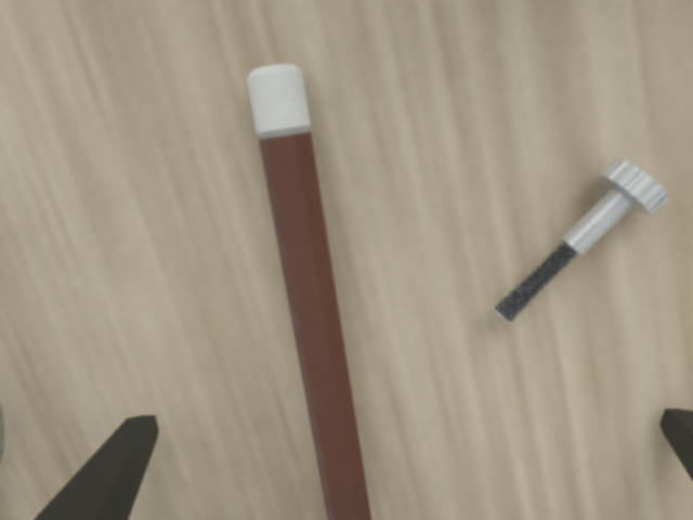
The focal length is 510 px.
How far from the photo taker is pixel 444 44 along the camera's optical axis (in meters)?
0.078

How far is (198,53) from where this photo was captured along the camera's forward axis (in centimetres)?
8.1

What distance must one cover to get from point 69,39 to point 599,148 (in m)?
0.086

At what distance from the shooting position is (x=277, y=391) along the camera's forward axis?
95 millimetres

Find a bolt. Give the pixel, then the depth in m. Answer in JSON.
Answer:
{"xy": [589, 230], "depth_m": 0.077}

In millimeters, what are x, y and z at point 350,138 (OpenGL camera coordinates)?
(1, 20, -83)

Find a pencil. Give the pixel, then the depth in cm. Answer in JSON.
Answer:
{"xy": [310, 285], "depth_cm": 8.1}

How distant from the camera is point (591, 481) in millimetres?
95

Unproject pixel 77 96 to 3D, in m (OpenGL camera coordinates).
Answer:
(-0.044, 0.027, -0.085)

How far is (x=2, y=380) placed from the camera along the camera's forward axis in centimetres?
9.9

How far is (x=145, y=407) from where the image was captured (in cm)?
9.8

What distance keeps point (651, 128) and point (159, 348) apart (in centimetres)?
9.0

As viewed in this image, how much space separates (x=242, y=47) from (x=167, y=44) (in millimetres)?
12

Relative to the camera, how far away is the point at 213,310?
0.092m

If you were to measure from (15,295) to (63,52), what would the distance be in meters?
0.044

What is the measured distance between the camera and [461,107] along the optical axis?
80 millimetres
